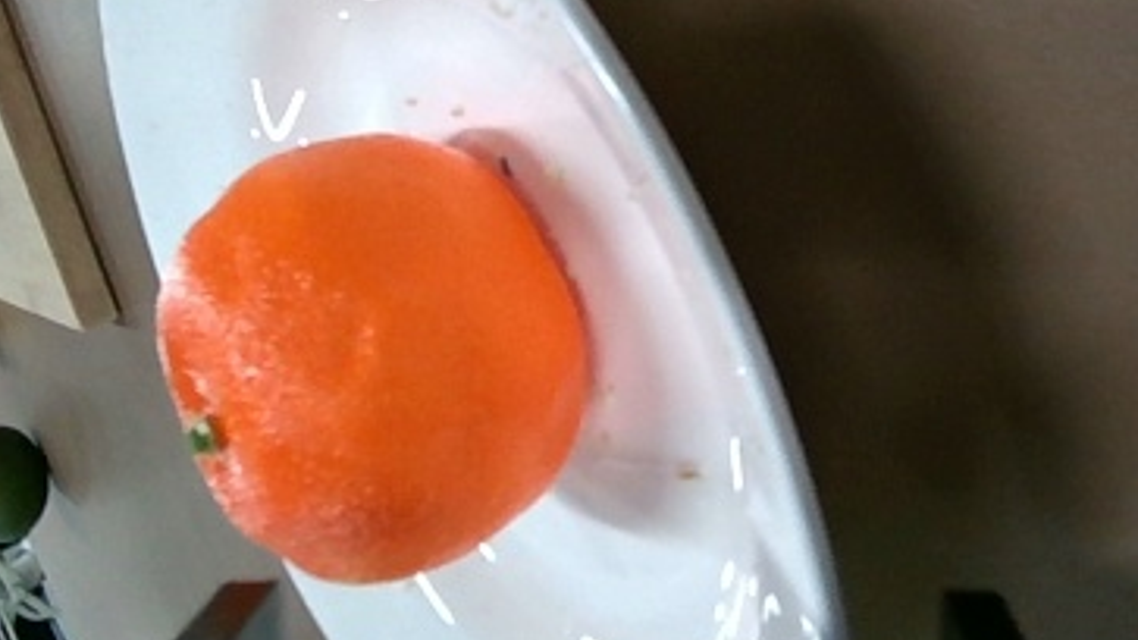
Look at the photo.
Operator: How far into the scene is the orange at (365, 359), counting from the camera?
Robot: Seen from the camera, the orange at (365, 359) lies at a depth of 17.2 cm.
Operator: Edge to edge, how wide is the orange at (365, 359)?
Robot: To fit around the orange at (365, 359), the fingers should spread 6.3 cm.
